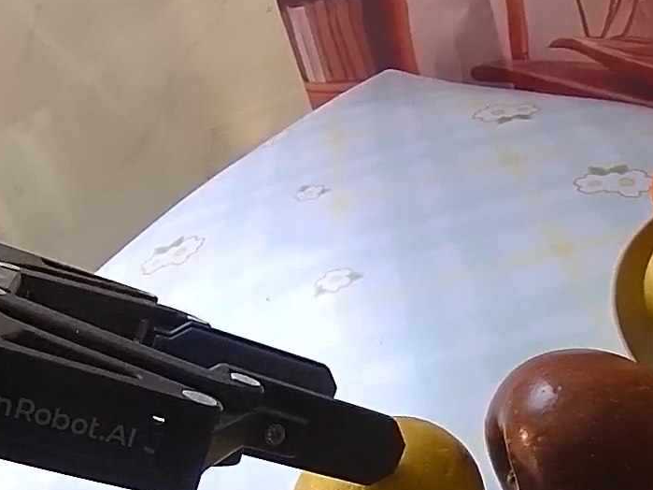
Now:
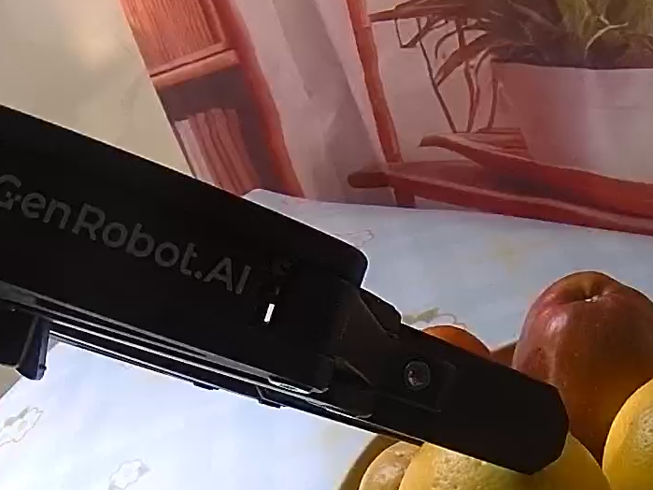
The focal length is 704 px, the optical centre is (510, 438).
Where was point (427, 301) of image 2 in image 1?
[611, 159]
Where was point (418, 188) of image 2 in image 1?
[540, 84]
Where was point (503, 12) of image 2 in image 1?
out of view
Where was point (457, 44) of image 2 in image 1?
out of view
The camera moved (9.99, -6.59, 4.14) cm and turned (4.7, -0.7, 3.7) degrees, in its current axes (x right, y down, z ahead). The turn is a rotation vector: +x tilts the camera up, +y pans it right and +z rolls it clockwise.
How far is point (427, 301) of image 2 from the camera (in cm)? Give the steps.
In image 1: (611, 159)
Lens distortion: too large to triangulate
Depth ≈ 36.7 cm
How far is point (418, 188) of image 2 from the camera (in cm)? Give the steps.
In image 1: (540, 84)
Lens distortion: too large to triangulate
Depth ≈ 59.6 cm
